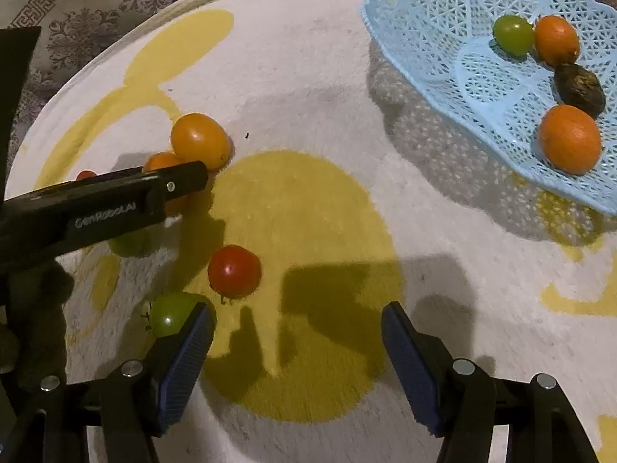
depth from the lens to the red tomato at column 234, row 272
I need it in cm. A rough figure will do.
about 15 centimetres
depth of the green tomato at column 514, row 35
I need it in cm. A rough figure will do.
about 13 centimetres
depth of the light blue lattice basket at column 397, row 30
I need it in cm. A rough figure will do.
about 14 centimetres
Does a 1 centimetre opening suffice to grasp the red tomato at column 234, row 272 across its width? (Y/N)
N
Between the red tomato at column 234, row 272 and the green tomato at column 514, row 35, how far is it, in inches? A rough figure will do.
about 9 inches
